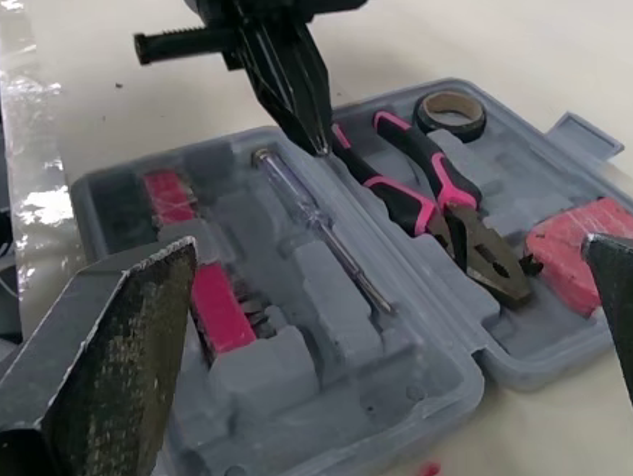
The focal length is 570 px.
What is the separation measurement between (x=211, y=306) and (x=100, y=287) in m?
0.163

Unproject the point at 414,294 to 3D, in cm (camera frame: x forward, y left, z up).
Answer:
(23.4, -4.0, -2.3)

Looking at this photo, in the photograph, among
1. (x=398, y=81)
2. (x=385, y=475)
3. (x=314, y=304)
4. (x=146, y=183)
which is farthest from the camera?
(x=398, y=81)

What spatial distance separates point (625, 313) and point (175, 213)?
22.1 centimetres

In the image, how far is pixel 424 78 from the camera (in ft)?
1.349

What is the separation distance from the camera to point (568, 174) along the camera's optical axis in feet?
0.979

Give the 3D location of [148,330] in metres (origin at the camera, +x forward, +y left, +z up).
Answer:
(0.080, 0.023, -0.013)

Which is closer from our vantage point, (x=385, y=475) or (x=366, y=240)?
(x=385, y=475)

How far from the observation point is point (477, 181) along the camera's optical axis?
0.291 m

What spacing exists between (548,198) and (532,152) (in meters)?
0.045

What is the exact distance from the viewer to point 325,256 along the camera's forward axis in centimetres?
25.6

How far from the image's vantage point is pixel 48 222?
30.3cm

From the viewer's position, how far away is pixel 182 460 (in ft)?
0.630

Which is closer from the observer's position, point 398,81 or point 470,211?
point 470,211

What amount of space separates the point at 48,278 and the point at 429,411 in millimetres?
186

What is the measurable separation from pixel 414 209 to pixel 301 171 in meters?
0.064

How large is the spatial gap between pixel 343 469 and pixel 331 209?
0.425ft

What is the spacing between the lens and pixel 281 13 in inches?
10.08

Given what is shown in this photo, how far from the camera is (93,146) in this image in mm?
356

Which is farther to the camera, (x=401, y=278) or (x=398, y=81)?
(x=398, y=81)

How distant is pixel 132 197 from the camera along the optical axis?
296 millimetres

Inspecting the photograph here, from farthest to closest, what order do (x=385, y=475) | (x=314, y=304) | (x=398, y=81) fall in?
(x=398, y=81) > (x=314, y=304) > (x=385, y=475)

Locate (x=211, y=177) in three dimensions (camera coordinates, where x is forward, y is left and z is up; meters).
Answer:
(0.308, 0.057, 0.033)
